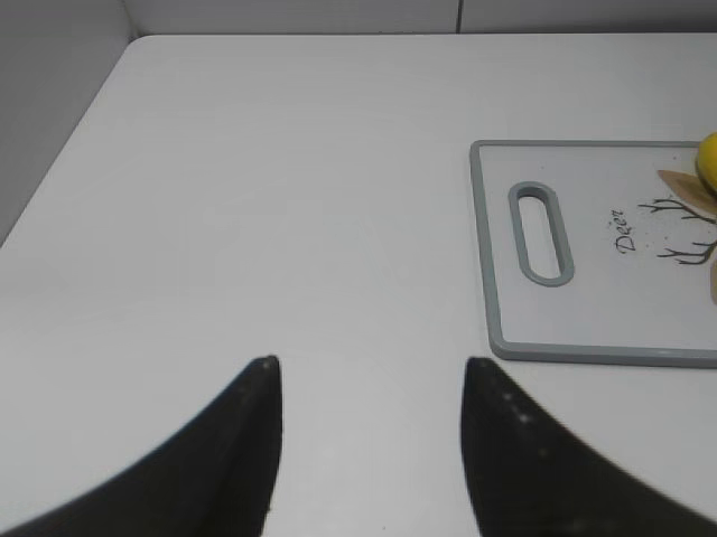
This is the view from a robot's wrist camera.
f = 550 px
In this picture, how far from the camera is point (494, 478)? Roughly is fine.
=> Depth: 0.10m.
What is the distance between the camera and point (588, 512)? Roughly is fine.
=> About 0.07m from the camera.
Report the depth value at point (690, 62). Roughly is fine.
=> The depth is 0.60m.
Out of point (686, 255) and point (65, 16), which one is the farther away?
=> Point (65, 16), it's more distant.
